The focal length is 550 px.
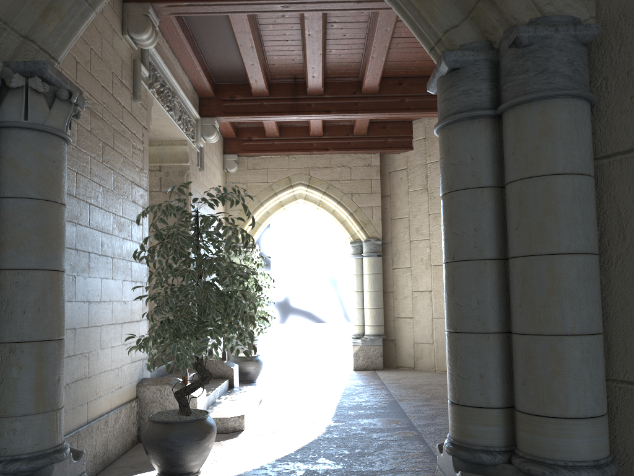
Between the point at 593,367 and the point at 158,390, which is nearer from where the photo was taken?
the point at 593,367

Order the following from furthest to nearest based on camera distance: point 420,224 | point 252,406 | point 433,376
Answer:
point 420,224
point 433,376
point 252,406

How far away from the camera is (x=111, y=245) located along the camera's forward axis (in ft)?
11.0

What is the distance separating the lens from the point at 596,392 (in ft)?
5.12

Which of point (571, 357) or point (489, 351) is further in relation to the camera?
point (489, 351)

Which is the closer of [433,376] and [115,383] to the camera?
[115,383]

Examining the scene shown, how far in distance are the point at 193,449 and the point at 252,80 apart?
3.84 m

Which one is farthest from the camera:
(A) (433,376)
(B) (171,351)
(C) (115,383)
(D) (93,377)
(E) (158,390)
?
(A) (433,376)

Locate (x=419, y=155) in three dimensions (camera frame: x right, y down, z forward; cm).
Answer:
(137, -144, 731)

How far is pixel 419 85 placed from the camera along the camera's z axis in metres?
5.93

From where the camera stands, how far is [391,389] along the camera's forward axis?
5.72 metres

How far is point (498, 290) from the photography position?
1731mm

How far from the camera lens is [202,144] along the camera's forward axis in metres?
5.83

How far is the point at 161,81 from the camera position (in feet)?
14.6

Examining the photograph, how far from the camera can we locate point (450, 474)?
1.79 meters

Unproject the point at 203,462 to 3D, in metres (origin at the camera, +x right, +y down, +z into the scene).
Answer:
(-0.62, 1.08, 2.99)

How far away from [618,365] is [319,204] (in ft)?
20.2

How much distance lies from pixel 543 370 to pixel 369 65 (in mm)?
4237

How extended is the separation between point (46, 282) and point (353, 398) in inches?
151

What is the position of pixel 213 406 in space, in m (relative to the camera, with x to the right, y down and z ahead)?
(-0.82, 1.14, 4.35)

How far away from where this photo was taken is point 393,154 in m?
7.62

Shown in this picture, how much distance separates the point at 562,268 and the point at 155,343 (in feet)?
7.22

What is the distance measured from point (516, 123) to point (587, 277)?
51cm
